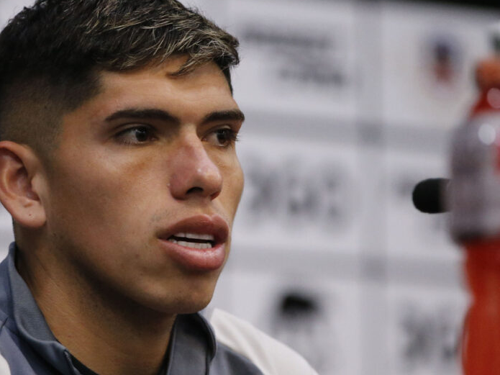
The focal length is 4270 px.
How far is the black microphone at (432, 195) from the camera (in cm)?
262.8
